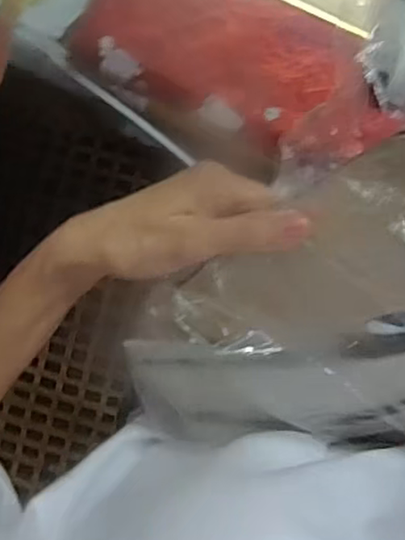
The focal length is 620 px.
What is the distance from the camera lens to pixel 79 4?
0.469 meters

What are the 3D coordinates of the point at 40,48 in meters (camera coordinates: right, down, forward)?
(-0.131, -0.179, 0.476)

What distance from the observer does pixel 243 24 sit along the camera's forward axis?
444 mm

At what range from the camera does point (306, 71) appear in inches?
17.35

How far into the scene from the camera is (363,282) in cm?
30.1

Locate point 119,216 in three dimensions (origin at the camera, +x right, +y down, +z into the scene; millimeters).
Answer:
(-42, -28, 307)

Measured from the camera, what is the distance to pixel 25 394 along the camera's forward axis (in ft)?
3.807

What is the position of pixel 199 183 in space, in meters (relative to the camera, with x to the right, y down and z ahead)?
(-0.002, -0.044, 0.306)

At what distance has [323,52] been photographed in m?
0.439

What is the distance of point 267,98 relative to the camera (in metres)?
0.447

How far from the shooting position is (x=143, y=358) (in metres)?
0.346

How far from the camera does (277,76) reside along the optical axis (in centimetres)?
44.4
